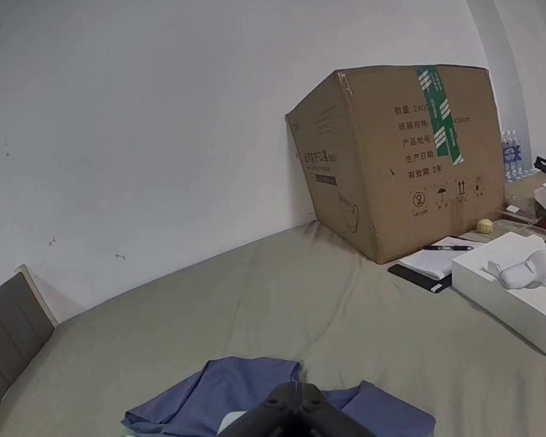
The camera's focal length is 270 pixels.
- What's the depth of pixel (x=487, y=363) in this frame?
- 10.3 in.
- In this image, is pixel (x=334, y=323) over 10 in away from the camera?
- Yes.
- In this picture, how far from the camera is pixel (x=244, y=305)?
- 26.0 in.
